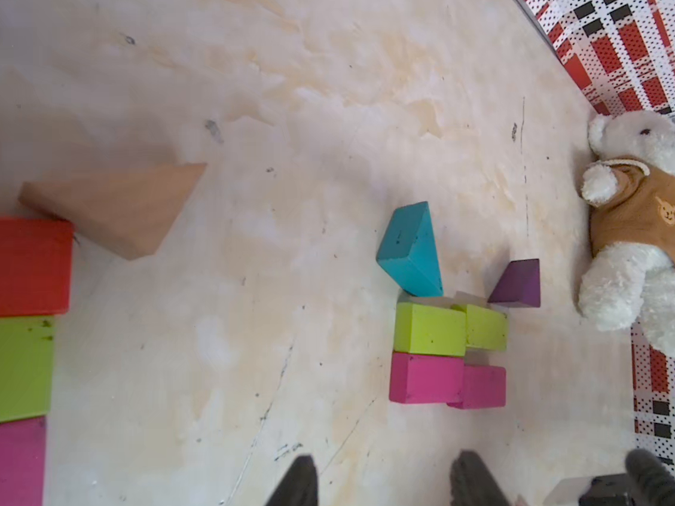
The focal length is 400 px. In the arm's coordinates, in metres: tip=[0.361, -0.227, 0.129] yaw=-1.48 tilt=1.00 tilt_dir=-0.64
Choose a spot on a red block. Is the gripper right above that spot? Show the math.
Red block: pixel (12, 280)
Going straight down, the gripper lands at: (191, 416)
Offset right in the image: about -0.065 m
Offset up in the image: about 0.047 m
Image right, in the arm's axes = (cos(yaw), sin(yaw)) = (cos(-1.48), sin(-1.48)) = (0.091, -0.996)
Image up, in the arm's axes = (-sin(yaw), cos(yaw)) = (0.996, 0.091)
Move = offset right * image right + offset up * image up = -0.065 * (0.091, -0.996) + 0.047 * (0.996, 0.091) = (0.041, 0.069) m
Goal = tip + move = (0.361, -0.227) + (0.041, 0.069) = (0.402, -0.158) m
Length of the move = sqrt(0.041^2 + 0.069^2) = 0.080 m
Lined up (within 0.02 m)? 0.080 >= 0.02, so no
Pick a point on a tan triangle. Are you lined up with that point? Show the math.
Tan triangle: pixel (124, 208)
Going straight down, the gripper lands at: (191, 416)
Offset right in the image: about -0.041 m
Offset up in the image: about 0.071 m
Image right, in the arm's axes = (cos(yaw), sin(yaw)) = (cos(-1.48), sin(-1.48)) = (0.091, -0.996)
Image up, in the arm's axes = (-sin(yaw), cos(yaw)) = (0.996, 0.091)
Move = offset right * image right + offset up * image up = -0.041 * (0.091, -0.996) + 0.071 * (0.996, 0.091) = (0.067, 0.047) m
Goal = tip + move = (0.361, -0.227) + (0.067, 0.047) = (0.428, -0.180) m
Length of the move = sqrt(0.067^2 + 0.047^2) = 0.082 m
Lined up (within 0.02 m)? 0.082 >= 0.02, so no
